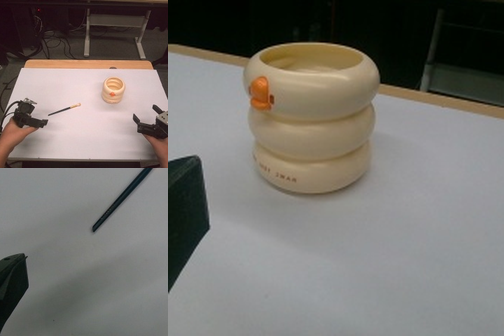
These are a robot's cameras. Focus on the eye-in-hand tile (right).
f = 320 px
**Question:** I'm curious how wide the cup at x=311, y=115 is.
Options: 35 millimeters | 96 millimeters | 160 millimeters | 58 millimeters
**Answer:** 96 millimeters

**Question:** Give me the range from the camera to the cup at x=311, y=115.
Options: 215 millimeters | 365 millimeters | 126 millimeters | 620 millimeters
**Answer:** 215 millimeters

